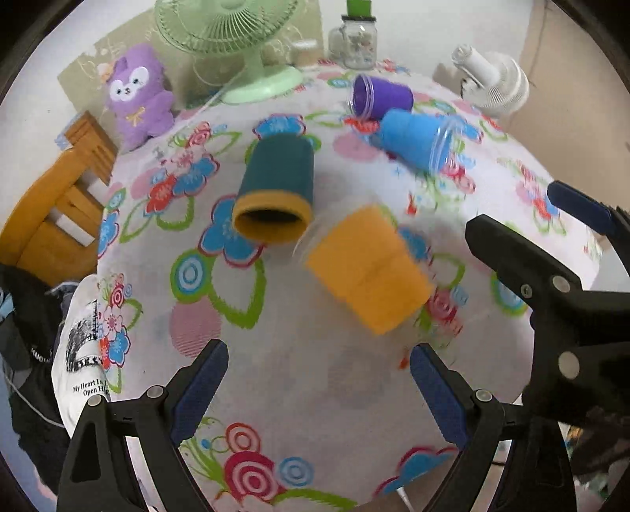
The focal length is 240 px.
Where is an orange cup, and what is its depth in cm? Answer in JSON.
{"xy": [353, 247], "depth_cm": 14.2}
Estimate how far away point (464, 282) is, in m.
0.190
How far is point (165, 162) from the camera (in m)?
0.300
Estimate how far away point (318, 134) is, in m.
0.282
